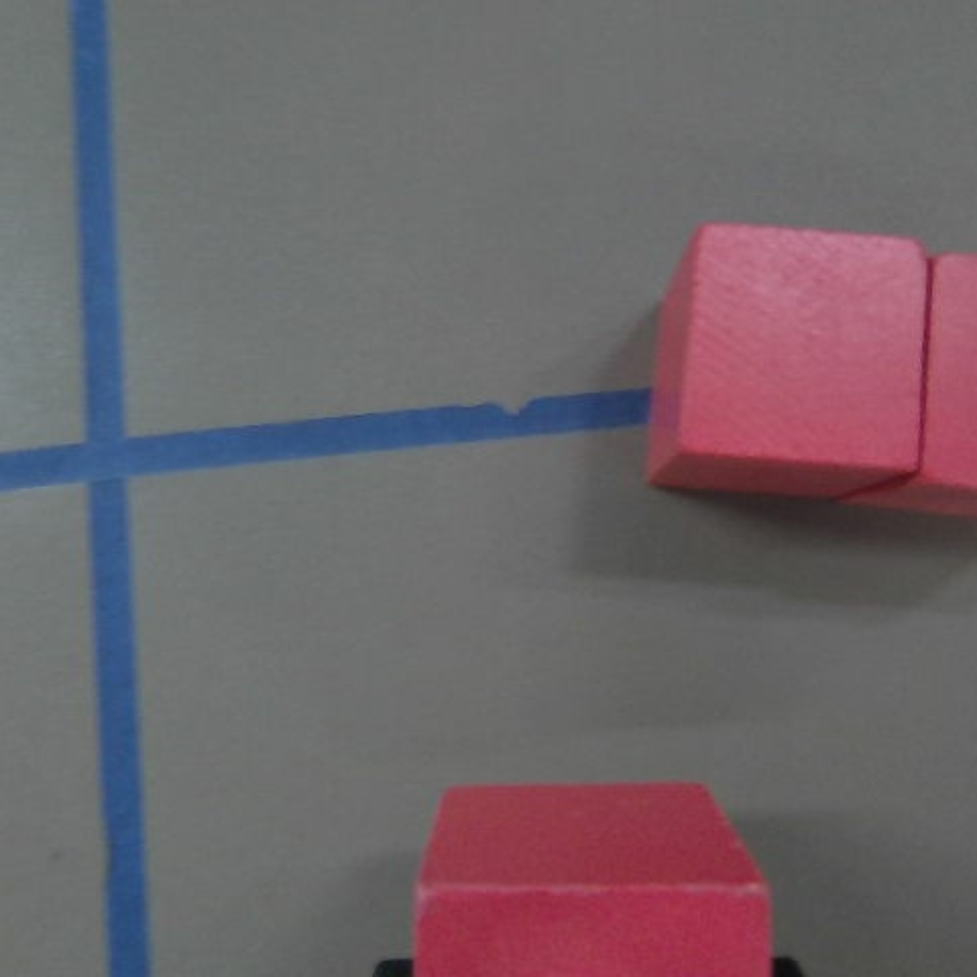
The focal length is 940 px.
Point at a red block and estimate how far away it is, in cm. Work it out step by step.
Pixel: (625, 880)
Endpoints: (420, 880), (762, 880)
Span in pixels = 762 - 420 = 342 px
True span ≈ 5.2 cm
Distance from the camera = focal length * true span / span in pixels = 940 * 5.2 / 342 = 14.3 cm
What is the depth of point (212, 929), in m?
0.236
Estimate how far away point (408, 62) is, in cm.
26.7
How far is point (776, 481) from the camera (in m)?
0.228
